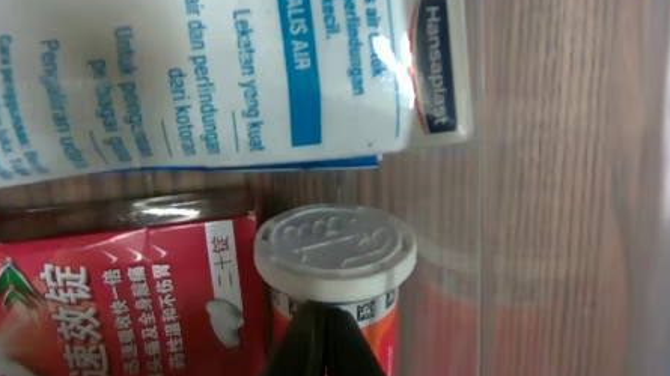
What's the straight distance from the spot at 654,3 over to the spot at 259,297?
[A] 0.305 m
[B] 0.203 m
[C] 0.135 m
C
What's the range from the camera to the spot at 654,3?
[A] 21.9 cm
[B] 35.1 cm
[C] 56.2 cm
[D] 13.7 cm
D
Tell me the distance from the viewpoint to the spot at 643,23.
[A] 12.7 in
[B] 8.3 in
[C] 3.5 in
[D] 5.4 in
D
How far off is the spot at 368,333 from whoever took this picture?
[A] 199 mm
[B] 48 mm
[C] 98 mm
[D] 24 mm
C
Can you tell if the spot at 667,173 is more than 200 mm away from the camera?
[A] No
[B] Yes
A
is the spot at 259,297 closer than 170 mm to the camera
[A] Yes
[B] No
A
